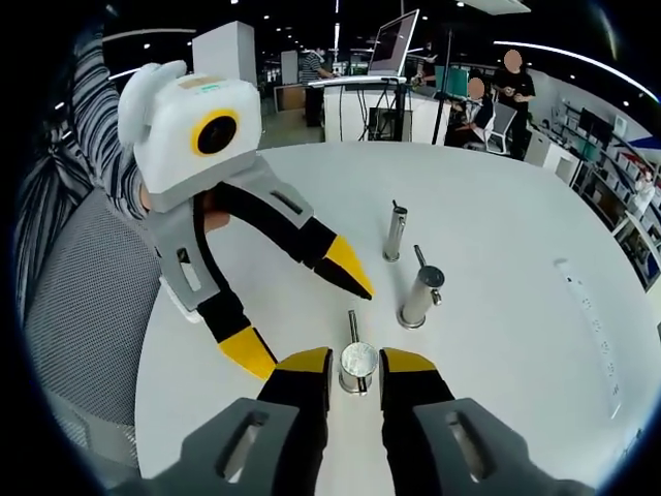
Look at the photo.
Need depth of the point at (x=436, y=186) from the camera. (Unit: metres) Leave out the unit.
0.352
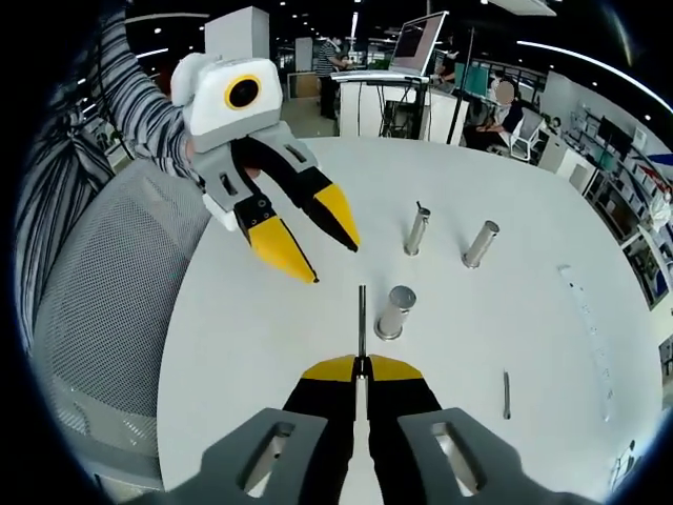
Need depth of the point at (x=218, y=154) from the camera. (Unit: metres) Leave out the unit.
0.133
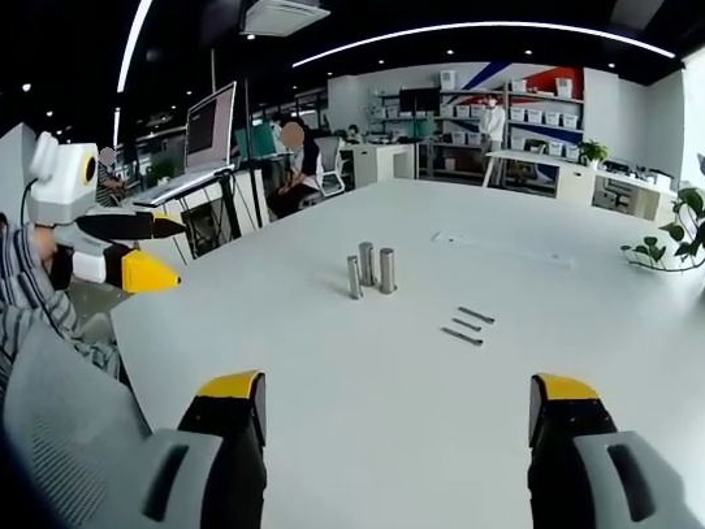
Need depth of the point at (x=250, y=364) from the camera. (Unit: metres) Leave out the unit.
0.288
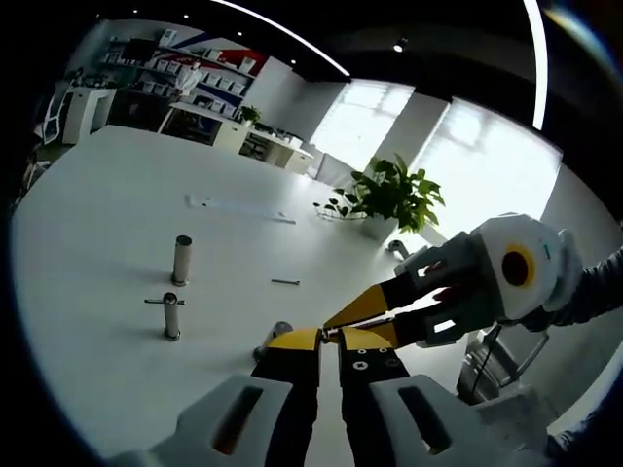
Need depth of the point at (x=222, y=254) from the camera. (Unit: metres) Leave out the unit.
0.306
